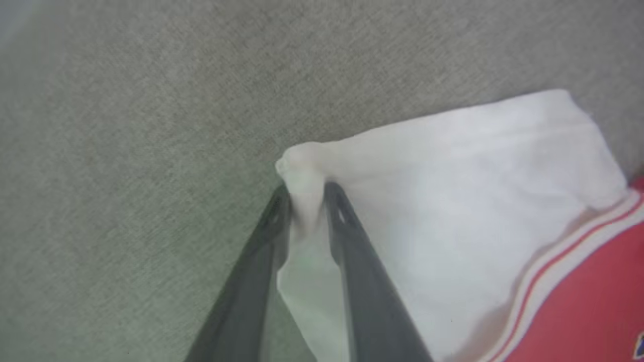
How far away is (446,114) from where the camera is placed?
9.7 cm

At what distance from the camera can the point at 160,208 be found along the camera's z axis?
0.105 metres

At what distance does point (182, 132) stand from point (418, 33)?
0.101 m

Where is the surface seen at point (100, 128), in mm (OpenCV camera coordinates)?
(-94, -18, 100)

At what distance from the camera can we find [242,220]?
0.345ft

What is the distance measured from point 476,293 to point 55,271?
19.9cm

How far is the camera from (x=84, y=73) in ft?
0.320

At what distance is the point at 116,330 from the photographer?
0.117 m

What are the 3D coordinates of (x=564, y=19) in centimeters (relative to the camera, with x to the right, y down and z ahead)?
(9.5, -6.0, 9.1)

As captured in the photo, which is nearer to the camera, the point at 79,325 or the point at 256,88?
the point at 256,88

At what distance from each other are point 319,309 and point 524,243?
9.3 centimetres

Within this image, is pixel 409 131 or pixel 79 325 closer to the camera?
pixel 409 131

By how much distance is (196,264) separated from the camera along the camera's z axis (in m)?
0.109

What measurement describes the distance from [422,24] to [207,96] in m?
0.087

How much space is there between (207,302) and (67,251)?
0.235ft

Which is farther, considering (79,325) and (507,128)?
(79,325)

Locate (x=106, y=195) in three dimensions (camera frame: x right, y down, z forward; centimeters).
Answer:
(-9.5, 1.1, 10.5)

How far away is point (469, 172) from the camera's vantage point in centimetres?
9.9

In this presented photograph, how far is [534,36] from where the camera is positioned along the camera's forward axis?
0.302ft

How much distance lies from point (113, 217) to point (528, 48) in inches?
7.36

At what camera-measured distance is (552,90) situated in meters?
0.096
